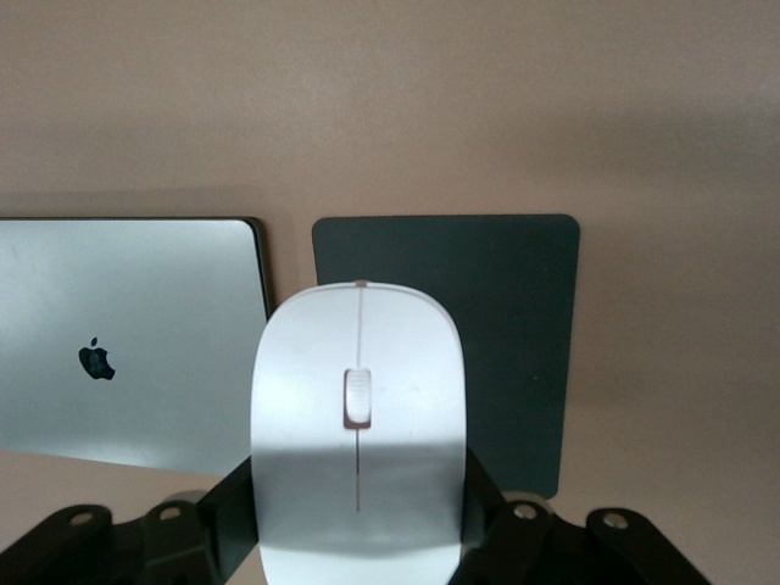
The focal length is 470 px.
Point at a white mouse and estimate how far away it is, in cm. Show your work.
Location: (358, 395)
Edge pixels: (251, 433), (464, 433)
Size in the image = 464 - 251 = 213 px
Physical size ≈ 5.4 cm
Distance from the camera = focal length · physical size / size in the image = 470 · 5.4 / 213 = 11.9 cm
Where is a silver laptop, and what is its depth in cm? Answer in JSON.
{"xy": [134, 317], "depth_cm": 34.2}
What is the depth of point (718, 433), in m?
0.30
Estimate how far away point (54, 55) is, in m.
0.29
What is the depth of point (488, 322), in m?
0.30
